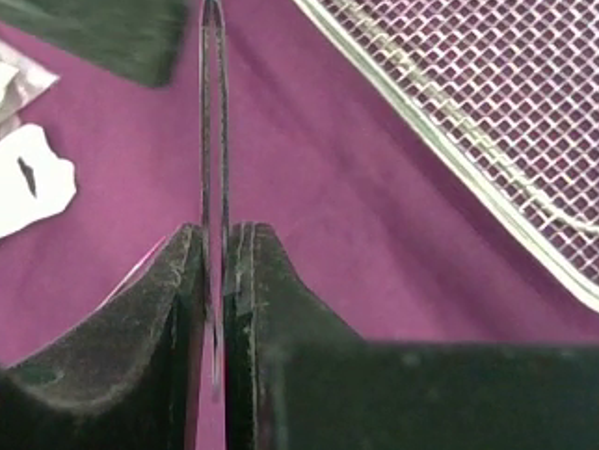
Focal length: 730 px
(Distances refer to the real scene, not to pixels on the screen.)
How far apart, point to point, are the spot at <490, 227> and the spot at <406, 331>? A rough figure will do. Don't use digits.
Fifty-one millimetres.

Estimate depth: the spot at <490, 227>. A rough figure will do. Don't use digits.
Two hundred eighty-two millimetres.

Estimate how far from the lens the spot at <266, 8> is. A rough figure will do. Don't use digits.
Three hundred nineteen millimetres.

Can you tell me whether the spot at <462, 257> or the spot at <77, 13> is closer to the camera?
The spot at <77, 13>.

